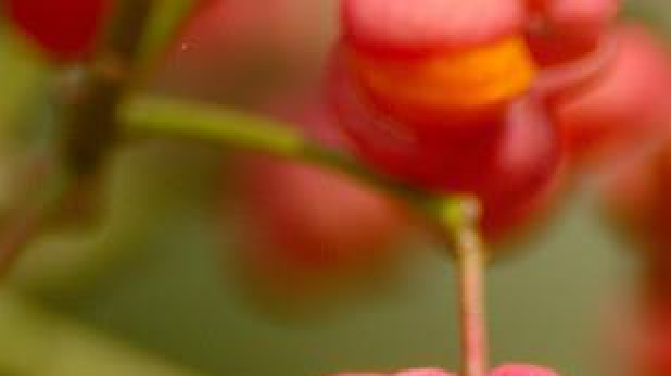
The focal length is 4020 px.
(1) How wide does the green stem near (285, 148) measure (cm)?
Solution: 0.1 centimeters
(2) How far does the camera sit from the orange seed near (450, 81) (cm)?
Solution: 14.7 centimeters
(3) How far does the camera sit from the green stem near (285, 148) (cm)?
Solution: 14.7 centimeters
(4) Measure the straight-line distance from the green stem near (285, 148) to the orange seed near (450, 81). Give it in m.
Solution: 0.007 meters
